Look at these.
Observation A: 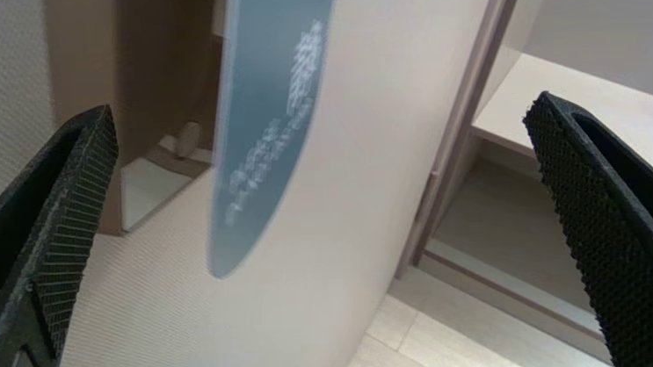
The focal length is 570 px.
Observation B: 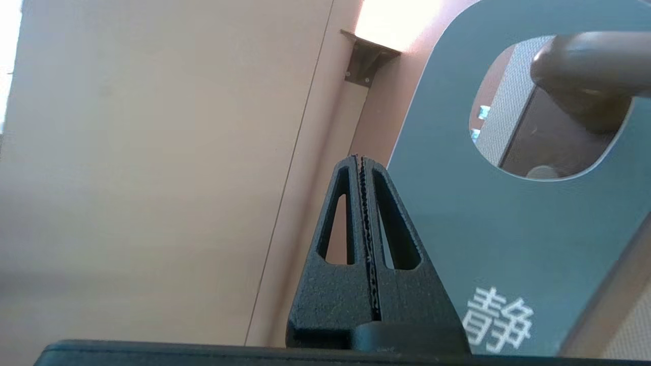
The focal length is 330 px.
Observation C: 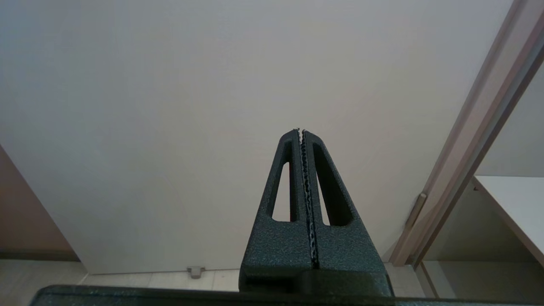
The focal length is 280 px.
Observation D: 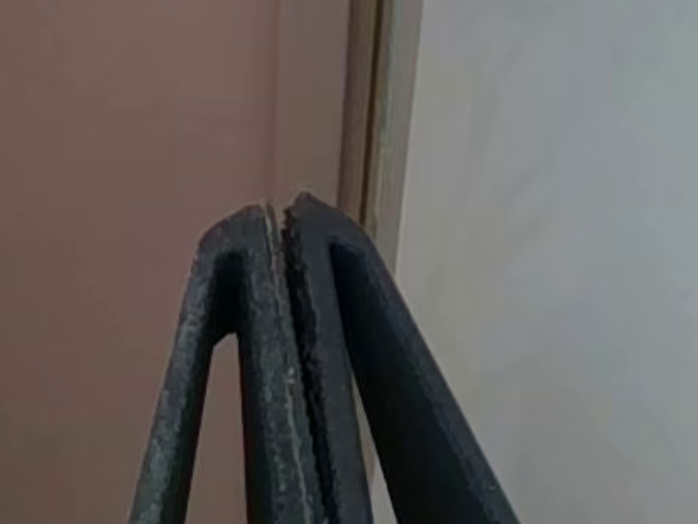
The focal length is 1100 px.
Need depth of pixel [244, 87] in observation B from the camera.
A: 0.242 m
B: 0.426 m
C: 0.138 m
B: 0.426 m
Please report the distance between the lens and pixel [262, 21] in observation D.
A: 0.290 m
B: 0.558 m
B: 0.558 m
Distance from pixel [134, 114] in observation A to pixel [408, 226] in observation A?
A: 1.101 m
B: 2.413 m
A: 1.101 m
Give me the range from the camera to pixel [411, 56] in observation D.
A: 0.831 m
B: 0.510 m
B: 0.510 m
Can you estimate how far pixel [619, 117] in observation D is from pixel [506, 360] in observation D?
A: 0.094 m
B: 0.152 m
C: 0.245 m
B: 0.152 m
